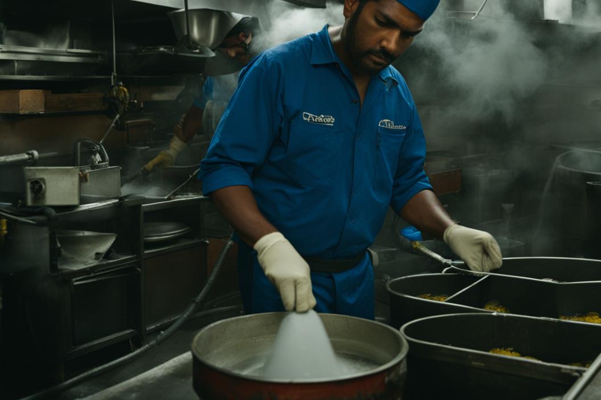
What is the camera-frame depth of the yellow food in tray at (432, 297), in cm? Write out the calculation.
Edges: (417, 296), (447, 299)
Real span across the line of sight ≈ 8.5 cm
Span in the image = √((447 - 417)² + (299 - 296)²) = 30 px
Focal length ≈ 660 px
Distance = focal length · real span / span in the image = 660 · 8.5 / 30 = 187.0 cm
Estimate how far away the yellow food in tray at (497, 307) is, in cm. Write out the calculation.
Edges: (485, 304), (509, 310)
Real span across the line of sight ≈ 6.8 cm
Span in the image = √((509 - 485)² + (310 - 304)²) = 25 px
Distance = focal length · real span / span in the image = 660 · 6.8 / 25 = 179.5 cm
